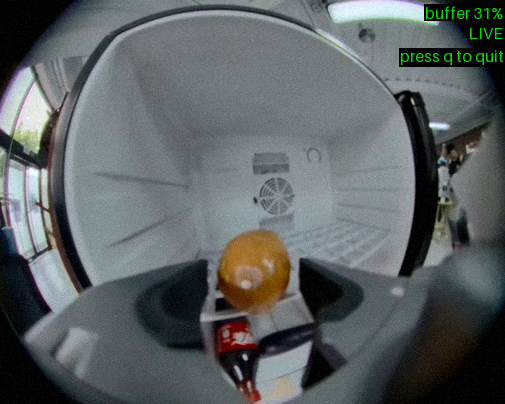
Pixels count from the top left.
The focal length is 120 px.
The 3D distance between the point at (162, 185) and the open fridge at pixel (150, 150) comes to 0.039 metres.
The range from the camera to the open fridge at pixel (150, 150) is 0.086 metres.
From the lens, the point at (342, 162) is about 0.246 metres away.
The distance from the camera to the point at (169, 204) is 0.124 metres.
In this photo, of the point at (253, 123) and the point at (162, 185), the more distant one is the point at (253, 123).
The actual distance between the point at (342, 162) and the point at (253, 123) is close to 0.233 metres.
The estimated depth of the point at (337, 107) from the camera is 0.137 metres.
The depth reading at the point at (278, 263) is 0.078 metres.
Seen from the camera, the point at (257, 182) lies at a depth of 0.248 metres.
